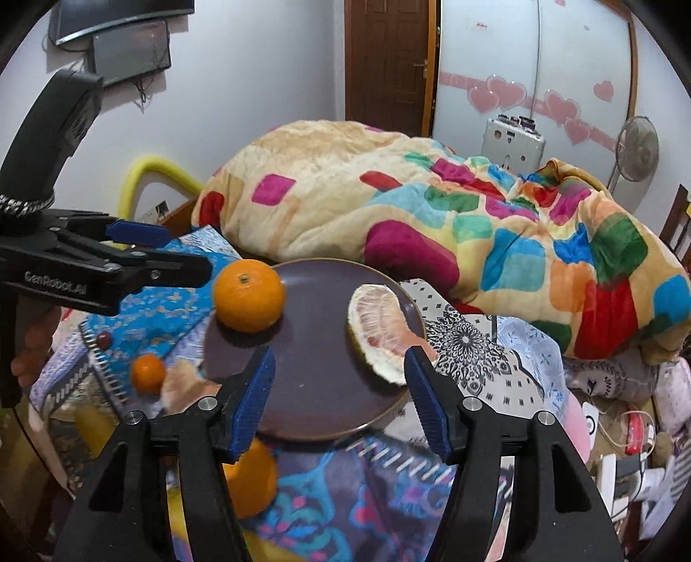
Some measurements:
### How much farther than point (164, 403) is point (445, 304) from the camera?
around 106 mm

### Point (317, 399) and point (348, 341): which of them is farther from the lens?
point (348, 341)

### How far is point (455, 150) from me, looking through this camera?
around 1592 mm

### Estimate, in the real 3D scene, the distance from point (441, 117) to point (445, 304).
around 1814 mm

